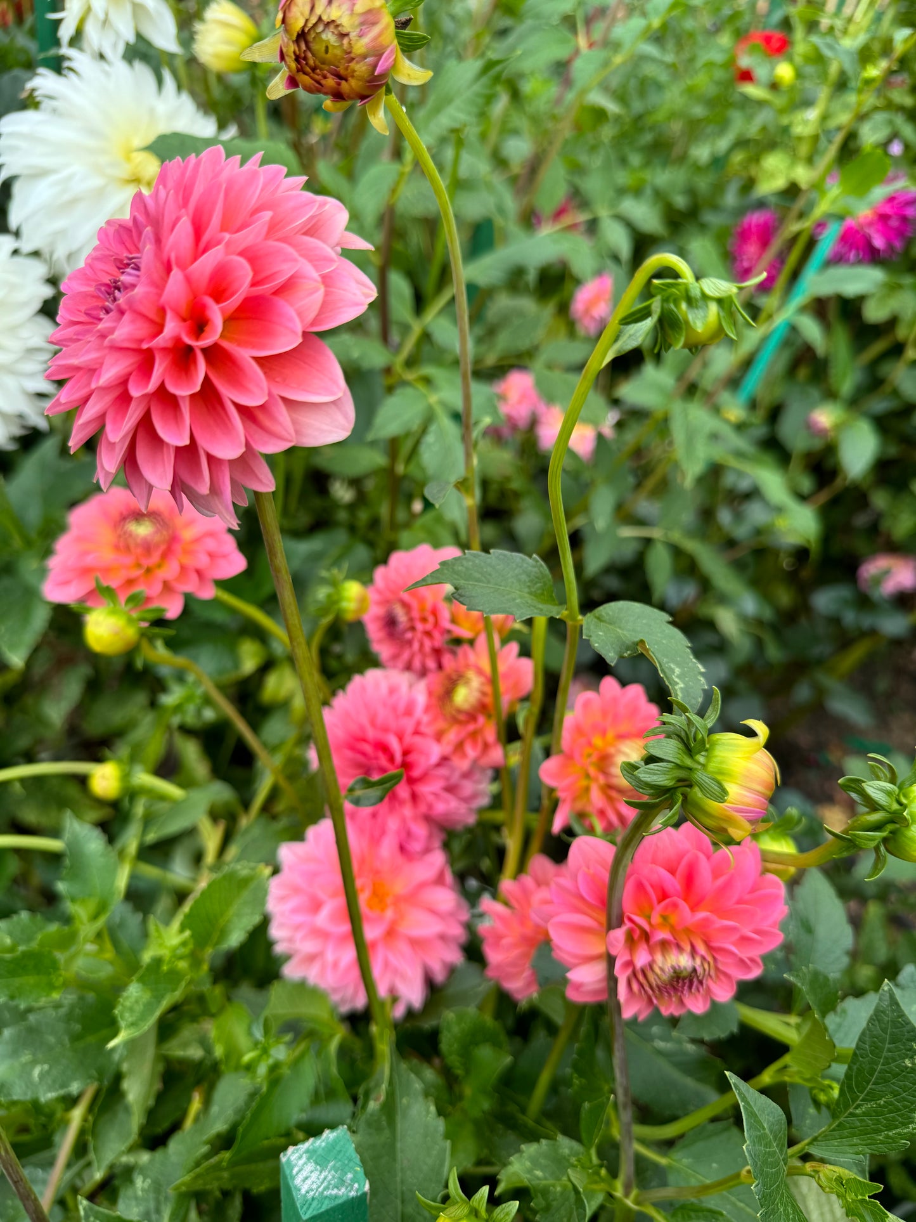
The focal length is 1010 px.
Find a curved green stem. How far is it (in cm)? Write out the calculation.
Position in the image: (322, 747)
Edges: (264, 493), (381, 1040)
Apparent span = √((381 − 264)² + (1040 − 493)²) = 559 px
Physical span ≈ 20.6 cm
Distance = focal length × physical span ÷ apparent span = 1010 × 20.6 ÷ 559 = 37.2 cm
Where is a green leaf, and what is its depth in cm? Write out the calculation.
Position in the image: (499, 583)
Edges: (414, 582), (554, 594)
Apparent span = √((554 − 414)² + (594 − 582)²) = 141 px
Physical span ≈ 5.3 cm
Distance = focal length × physical span ÷ apparent span = 1010 × 5.3 ÷ 141 = 38.0 cm
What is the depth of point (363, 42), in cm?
32.8
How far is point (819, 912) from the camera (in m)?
0.47
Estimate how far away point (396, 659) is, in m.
0.54
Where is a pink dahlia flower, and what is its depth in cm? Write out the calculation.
Position in the image: (209, 333)
Edges: (143, 505), (275, 167)
Apparent span = √((275 − 143)² + (505 − 167)²) = 363 px
Physical span ≈ 11.8 cm
Distance = focal length × physical span ÷ apparent span = 1010 × 11.8 ÷ 363 = 32.8 cm
